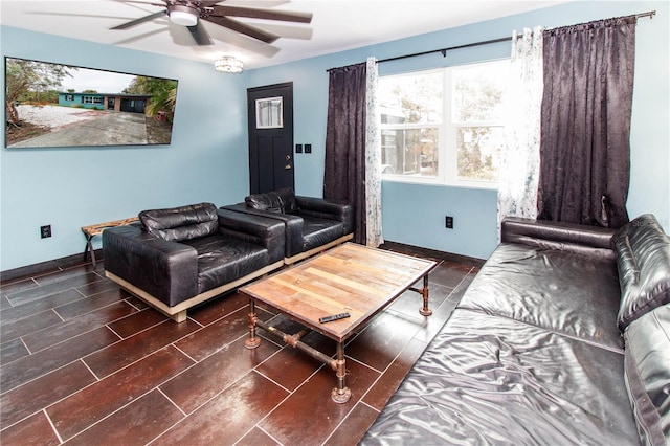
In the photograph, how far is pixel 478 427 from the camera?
3.67 feet

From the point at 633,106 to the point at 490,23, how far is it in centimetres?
144

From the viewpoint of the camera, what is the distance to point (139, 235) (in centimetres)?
296

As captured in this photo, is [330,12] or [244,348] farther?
[330,12]

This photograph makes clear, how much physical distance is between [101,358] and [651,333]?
280 cm

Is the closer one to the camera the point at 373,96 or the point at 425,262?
the point at 425,262

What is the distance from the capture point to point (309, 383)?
6.63 feet

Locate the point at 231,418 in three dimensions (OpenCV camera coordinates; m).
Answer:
(-0.50, 0.95, 1.77)

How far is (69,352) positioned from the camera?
91.7 inches

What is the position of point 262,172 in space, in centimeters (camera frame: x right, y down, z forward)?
(-115, -80, 572)

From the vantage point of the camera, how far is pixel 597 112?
2969mm

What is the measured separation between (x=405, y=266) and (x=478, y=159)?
177 cm

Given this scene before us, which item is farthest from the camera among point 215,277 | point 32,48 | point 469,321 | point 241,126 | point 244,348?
point 241,126

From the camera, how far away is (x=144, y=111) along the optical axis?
4367 mm

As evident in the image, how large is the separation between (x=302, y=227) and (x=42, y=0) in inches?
109

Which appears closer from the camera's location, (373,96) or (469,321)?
(469,321)

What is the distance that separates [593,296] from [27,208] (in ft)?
15.9

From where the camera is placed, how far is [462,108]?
12.5 feet

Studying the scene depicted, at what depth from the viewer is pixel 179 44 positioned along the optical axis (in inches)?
161

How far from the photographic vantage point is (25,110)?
137 inches

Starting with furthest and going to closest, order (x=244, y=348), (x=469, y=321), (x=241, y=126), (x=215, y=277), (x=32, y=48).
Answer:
(x=241, y=126) > (x=32, y=48) > (x=215, y=277) > (x=244, y=348) > (x=469, y=321)

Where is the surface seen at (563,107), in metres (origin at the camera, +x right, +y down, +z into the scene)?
(1.96, -0.99, 3.11)

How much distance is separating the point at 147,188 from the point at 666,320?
193 inches
